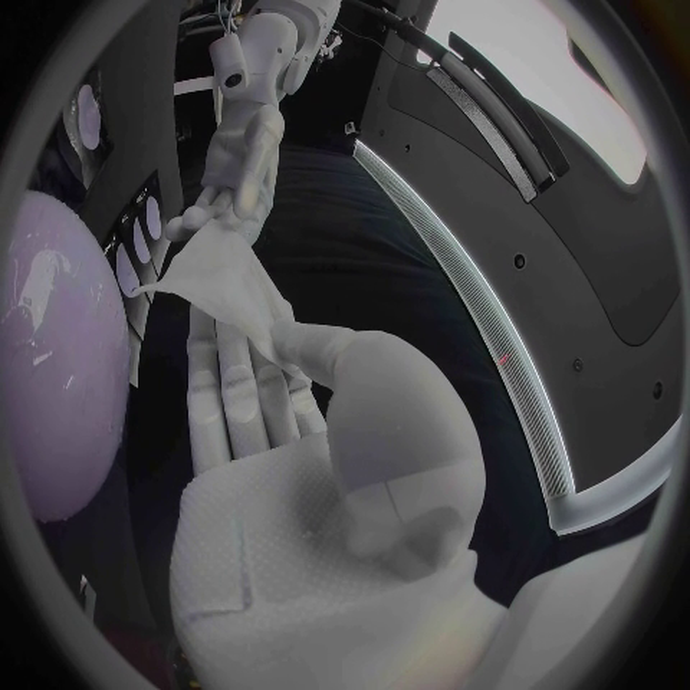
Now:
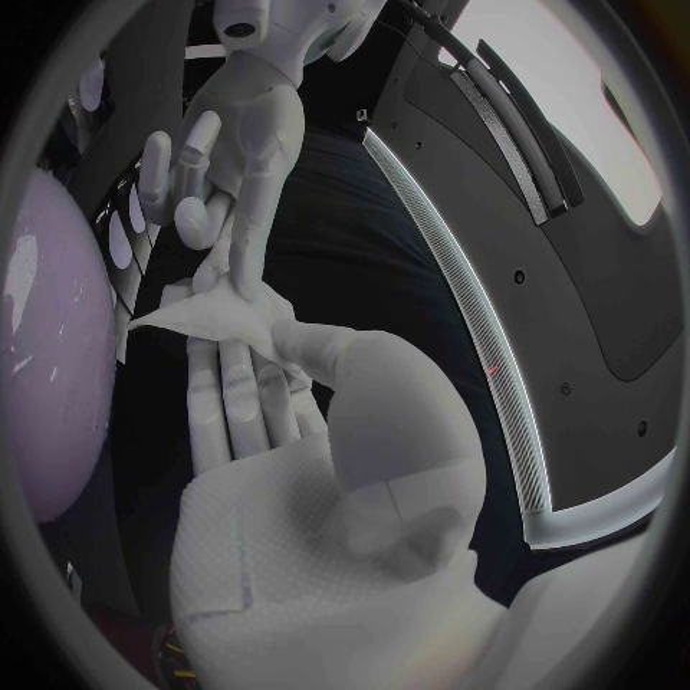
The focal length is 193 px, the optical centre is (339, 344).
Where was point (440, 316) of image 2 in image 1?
[444, 313]
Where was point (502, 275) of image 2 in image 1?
[502, 262]
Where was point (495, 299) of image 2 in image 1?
[497, 287]
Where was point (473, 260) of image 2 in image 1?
[472, 252]
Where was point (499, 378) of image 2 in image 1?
[510, 367]
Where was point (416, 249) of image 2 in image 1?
[414, 250]
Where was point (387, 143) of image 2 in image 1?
[376, 151]
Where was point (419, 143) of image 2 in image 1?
[407, 146]
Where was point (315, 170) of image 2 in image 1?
[309, 187]
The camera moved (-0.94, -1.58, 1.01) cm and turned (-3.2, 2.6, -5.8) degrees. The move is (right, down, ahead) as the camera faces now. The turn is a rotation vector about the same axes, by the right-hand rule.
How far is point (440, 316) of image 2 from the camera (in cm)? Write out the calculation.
Match in image 1: (444, 313)
Lens distortion: too large to triangulate
Depth by eye ≈ 117.8 cm
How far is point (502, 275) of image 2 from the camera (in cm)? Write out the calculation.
Match in image 1: (502, 262)
Lens distortion: too large to triangulate
Depth by eye ≈ 105.6 cm
